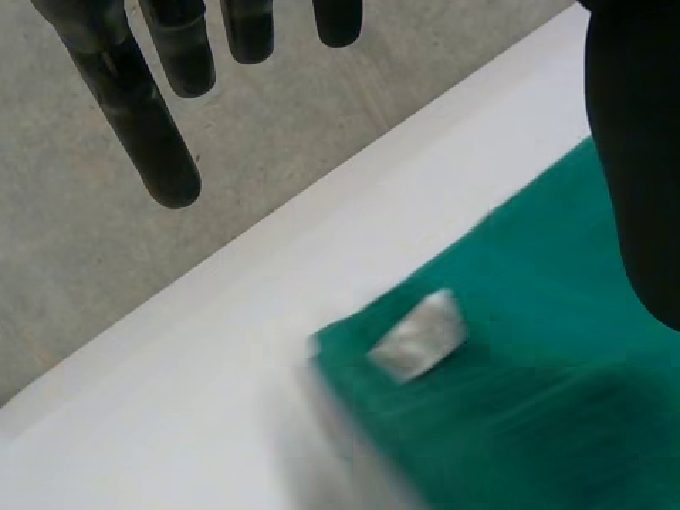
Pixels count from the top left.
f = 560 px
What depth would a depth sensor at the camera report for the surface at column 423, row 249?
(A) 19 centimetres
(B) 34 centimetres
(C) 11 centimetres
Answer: B
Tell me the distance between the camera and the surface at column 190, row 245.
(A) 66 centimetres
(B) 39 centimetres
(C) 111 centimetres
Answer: A
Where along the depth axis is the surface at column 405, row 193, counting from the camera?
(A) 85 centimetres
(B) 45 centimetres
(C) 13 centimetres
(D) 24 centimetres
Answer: B
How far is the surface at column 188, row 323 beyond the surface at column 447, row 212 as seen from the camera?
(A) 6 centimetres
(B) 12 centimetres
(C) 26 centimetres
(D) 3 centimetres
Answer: B
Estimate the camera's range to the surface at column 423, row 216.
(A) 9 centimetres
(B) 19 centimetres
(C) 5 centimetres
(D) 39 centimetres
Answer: D
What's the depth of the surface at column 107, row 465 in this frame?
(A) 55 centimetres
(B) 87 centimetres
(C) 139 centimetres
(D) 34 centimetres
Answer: D
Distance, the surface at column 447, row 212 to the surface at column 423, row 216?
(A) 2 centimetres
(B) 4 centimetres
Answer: A
